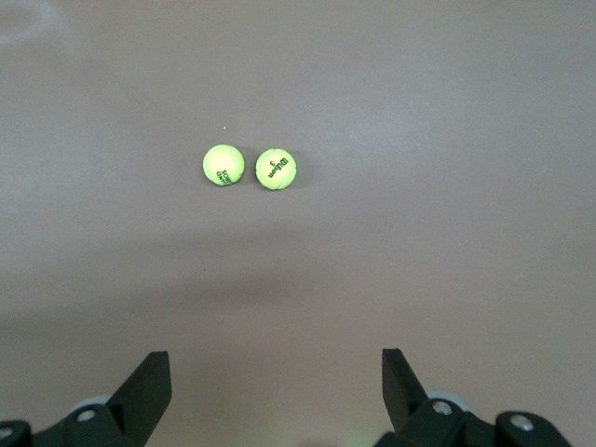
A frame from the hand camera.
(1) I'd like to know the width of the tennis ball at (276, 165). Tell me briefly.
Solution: Edge to edge, the tennis ball at (276, 165) spans 6.5 cm.
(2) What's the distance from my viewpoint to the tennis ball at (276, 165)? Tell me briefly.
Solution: Looking through the camera, the tennis ball at (276, 165) is about 58.3 cm away.
